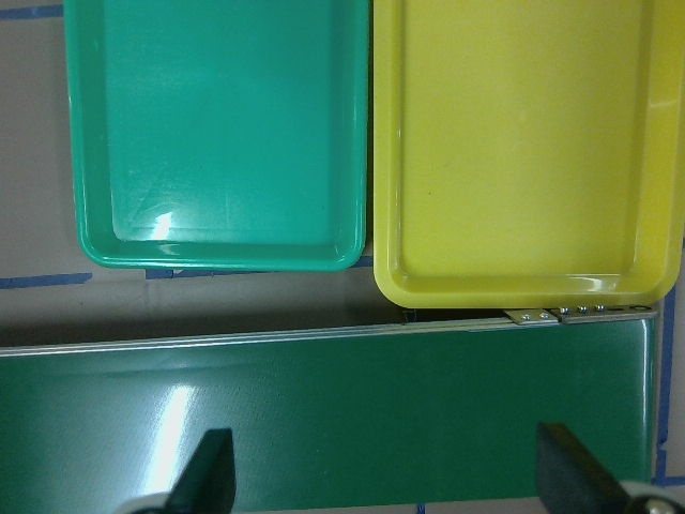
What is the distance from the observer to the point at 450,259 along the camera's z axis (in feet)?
1.50

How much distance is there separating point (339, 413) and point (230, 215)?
201mm

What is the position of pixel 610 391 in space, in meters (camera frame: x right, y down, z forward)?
(0.213, 0.112, 0.402)

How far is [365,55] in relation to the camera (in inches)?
16.20

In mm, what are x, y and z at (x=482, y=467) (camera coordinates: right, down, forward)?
(111, 178, 412)

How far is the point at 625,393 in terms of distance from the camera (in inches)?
15.82

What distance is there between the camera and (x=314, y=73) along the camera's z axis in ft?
1.43

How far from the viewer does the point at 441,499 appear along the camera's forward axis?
1.367 ft

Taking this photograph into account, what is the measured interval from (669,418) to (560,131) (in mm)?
300

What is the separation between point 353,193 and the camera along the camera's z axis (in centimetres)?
43.1

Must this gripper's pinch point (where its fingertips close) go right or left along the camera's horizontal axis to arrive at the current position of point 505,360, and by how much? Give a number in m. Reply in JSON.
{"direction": "right", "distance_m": 0.116}

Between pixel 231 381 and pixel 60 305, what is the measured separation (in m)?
0.20

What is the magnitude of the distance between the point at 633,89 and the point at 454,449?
34.8 cm

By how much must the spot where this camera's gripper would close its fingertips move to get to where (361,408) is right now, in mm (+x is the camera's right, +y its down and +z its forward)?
(-1, 68, 248)

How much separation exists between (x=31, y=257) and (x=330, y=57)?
33.6cm

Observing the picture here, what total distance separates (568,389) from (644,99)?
10.27 inches

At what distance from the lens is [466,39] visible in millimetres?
429

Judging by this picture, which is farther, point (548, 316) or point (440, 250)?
point (440, 250)

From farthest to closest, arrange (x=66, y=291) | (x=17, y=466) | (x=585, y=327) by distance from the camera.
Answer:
(x=66, y=291) → (x=17, y=466) → (x=585, y=327)

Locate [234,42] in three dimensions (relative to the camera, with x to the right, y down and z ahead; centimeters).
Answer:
(-10.0, -18.5, 43.3)

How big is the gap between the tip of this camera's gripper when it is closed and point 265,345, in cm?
25.5

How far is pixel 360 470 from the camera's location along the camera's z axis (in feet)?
1.36

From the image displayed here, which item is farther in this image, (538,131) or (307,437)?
(538,131)

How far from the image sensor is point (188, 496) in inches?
4.33

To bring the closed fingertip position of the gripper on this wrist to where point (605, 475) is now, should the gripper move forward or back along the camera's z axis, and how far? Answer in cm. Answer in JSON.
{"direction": "back", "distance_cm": 4.5}

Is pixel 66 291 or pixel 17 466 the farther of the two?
pixel 66 291

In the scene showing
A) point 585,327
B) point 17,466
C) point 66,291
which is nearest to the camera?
point 585,327
